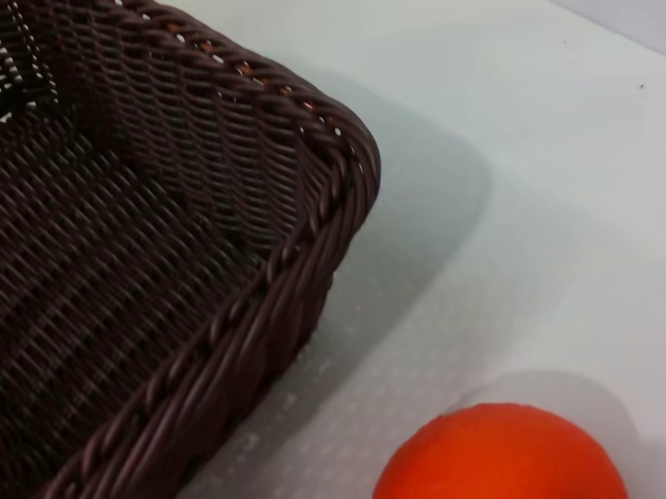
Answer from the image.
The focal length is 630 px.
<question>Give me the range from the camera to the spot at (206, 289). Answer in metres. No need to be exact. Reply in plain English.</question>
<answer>Seen from the camera, the spot at (206, 289) lies at a depth of 0.33 metres.</answer>
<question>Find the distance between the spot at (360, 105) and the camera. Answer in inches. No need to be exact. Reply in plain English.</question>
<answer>The range from the camera to the spot at (360, 105) is 16 inches.</answer>
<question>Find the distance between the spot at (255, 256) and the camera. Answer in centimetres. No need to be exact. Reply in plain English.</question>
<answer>From the viewpoint of this photo, the spot at (255, 256) is 34 centimetres away.</answer>
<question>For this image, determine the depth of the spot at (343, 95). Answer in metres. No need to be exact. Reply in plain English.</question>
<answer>Looking through the camera, the spot at (343, 95) is about 0.40 metres away.</answer>
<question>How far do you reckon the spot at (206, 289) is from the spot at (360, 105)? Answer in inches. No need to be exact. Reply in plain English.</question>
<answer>distance from the spot at (206, 289) to the spot at (360, 105) is roughly 6 inches</answer>
